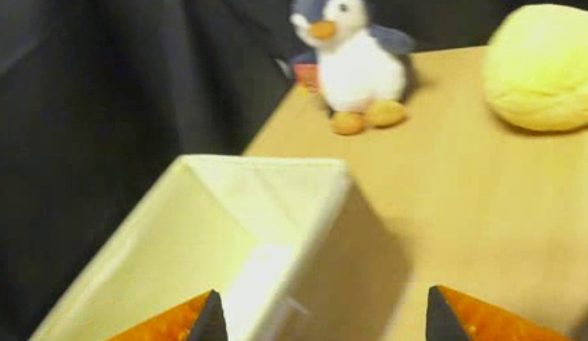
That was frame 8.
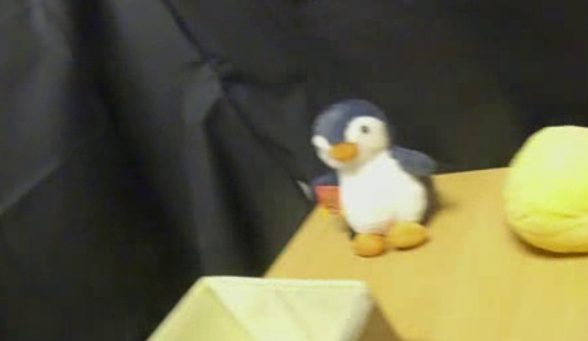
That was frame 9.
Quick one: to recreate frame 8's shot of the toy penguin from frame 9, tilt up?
no
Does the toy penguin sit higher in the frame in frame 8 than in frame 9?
yes
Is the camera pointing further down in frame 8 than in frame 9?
yes
